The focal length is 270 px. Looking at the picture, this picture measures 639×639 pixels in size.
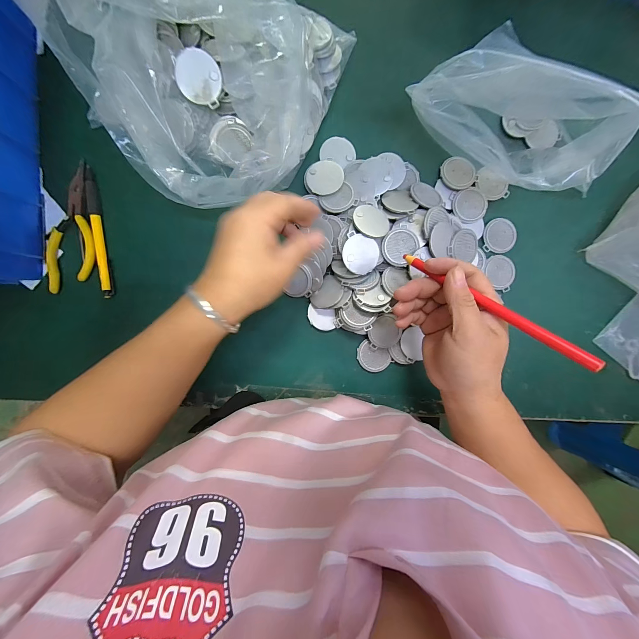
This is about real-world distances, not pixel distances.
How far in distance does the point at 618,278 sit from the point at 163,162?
1.711 ft

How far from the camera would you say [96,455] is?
0.192 m

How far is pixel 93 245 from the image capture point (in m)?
0.298

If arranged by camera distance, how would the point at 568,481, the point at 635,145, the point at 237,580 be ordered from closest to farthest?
1. the point at 237,580
2. the point at 568,481
3. the point at 635,145

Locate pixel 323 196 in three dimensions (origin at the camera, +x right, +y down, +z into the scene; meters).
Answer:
(0.004, -0.136, 0.301)

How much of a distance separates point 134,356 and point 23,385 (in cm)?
23.0

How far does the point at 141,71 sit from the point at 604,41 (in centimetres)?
51.8

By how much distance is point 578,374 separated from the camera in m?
0.342

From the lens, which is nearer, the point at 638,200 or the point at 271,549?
the point at 271,549

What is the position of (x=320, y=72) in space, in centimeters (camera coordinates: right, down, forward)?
(0.1, -26.3, 29.2)

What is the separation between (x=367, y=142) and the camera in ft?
1.043

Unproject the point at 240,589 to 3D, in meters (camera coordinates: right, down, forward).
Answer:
(-0.038, 0.129, 0.131)

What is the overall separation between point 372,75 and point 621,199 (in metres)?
0.334

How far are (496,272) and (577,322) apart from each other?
125mm

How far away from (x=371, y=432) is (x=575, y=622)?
136mm

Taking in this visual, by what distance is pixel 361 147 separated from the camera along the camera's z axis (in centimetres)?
31.7

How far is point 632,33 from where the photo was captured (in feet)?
1.082

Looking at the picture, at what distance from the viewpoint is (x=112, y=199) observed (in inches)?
11.92

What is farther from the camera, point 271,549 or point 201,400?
point 201,400

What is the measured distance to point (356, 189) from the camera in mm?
300

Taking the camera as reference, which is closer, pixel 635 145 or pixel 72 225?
pixel 72 225

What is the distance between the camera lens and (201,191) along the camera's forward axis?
272 mm

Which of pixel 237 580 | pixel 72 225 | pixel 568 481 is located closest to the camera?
pixel 237 580
